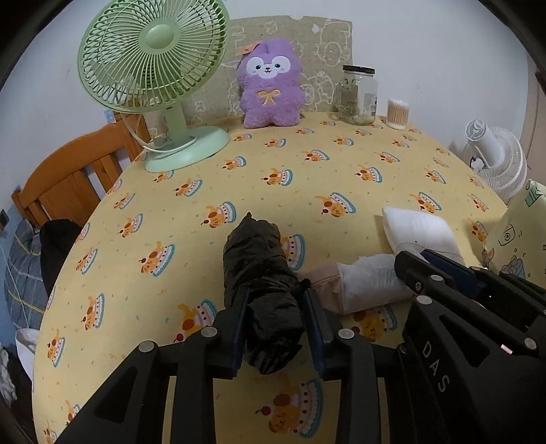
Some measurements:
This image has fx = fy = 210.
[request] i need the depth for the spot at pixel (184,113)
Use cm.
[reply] 43.6 centimeters
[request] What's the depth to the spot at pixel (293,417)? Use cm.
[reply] 8.5 centimeters
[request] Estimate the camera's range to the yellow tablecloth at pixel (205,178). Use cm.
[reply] 26.4 centimeters
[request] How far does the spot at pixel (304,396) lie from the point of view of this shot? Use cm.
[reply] 9.3 centimeters
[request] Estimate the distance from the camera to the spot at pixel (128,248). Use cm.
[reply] 18.4 centimeters
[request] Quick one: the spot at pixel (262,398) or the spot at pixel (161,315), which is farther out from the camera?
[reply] the spot at pixel (161,315)
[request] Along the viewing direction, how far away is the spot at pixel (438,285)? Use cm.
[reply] 7.7 centimeters
